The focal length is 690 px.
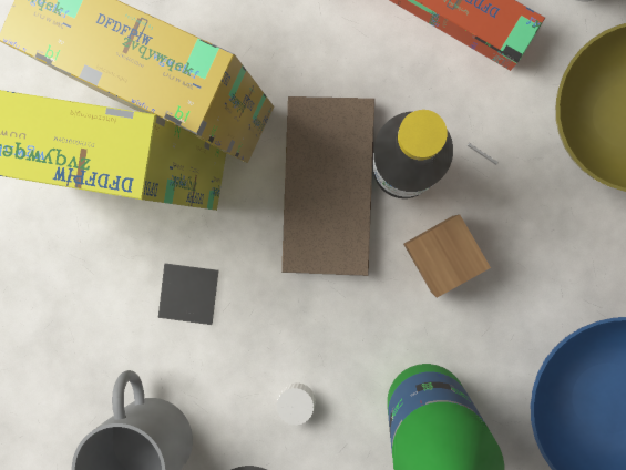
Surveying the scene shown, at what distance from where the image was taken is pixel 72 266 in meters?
0.692

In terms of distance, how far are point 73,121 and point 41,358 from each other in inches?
12.97

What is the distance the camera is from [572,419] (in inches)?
25.52

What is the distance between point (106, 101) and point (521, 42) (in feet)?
1.304

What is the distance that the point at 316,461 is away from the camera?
0.673m

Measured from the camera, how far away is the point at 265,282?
0.676 metres

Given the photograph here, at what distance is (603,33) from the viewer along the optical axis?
60.2cm

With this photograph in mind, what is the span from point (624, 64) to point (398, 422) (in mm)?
389

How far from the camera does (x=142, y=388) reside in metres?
0.662

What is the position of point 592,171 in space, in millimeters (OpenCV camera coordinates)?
(251, -57, 623)

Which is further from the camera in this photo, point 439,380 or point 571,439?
point 571,439

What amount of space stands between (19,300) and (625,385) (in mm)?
593

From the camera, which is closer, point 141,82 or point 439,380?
point 141,82

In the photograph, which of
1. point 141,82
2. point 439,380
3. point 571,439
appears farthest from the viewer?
point 571,439

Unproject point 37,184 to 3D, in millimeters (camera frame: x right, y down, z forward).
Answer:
(-276, -50, 694)

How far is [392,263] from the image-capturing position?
2.185 feet

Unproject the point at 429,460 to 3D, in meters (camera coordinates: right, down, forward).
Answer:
(0.075, 0.145, 0.446)

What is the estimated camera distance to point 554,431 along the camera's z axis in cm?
63.8

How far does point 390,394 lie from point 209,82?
13.15 inches

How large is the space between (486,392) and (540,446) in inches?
2.86

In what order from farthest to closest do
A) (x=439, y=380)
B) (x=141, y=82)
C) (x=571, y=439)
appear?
1. (x=571, y=439)
2. (x=439, y=380)
3. (x=141, y=82)

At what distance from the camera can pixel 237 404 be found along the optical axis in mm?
679
